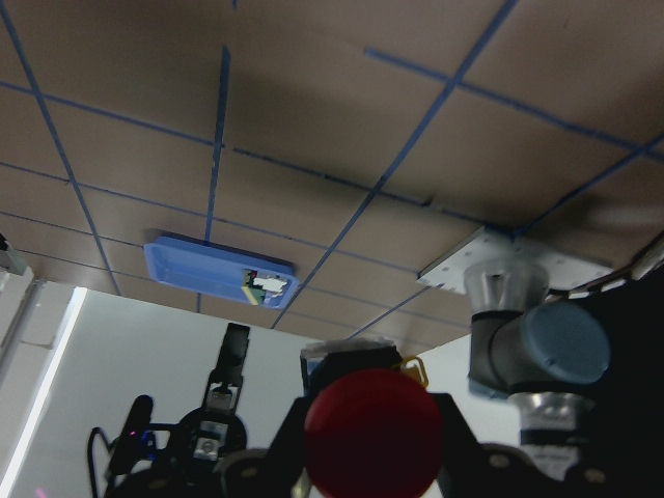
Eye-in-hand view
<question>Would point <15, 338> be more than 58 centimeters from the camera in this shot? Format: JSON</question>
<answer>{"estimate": true}</answer>
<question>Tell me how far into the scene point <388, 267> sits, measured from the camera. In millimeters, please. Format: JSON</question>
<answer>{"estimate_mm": 990}</answer>
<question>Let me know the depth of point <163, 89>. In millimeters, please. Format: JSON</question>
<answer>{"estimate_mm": 591}</answer>
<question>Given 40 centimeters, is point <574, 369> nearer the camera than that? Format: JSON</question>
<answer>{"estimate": false}</answer>
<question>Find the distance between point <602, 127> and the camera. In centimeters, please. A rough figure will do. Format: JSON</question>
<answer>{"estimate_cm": 55}</answer>
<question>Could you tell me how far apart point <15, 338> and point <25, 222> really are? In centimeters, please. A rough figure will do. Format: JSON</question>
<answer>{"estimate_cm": 46}</answer>
